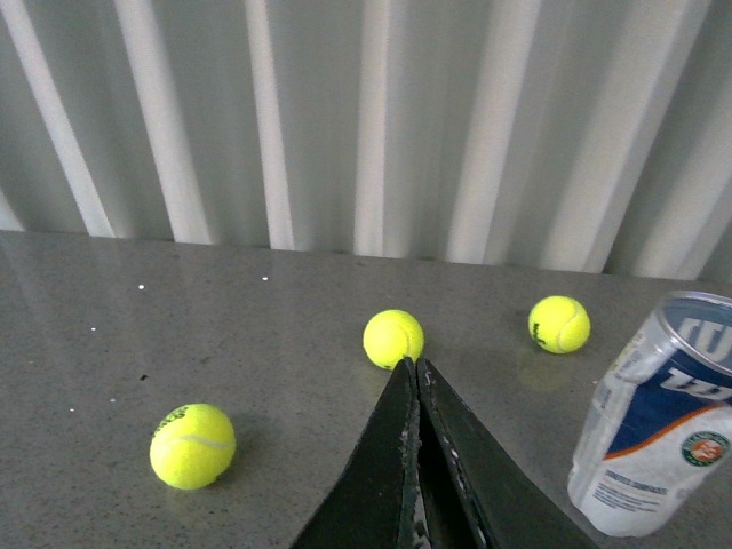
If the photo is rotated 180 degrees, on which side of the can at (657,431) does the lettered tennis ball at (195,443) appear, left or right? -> right
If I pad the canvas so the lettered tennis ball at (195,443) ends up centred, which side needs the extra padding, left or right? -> left
